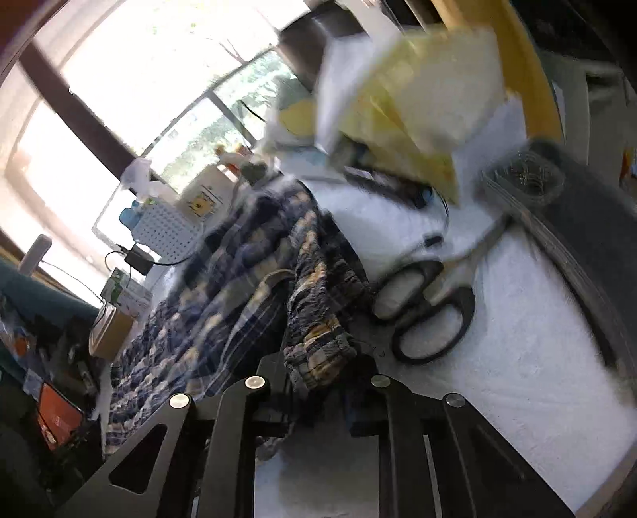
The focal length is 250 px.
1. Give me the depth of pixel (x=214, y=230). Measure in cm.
About 22.1 cm.
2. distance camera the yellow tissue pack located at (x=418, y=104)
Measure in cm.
Estimated at 8.5 cm.
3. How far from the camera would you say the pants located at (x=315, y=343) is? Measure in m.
It's 0.093 m away.
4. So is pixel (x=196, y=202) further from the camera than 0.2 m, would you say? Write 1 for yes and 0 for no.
1
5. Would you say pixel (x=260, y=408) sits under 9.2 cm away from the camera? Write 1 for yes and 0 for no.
1
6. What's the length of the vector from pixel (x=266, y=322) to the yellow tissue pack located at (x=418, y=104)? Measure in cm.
~12.8 cm
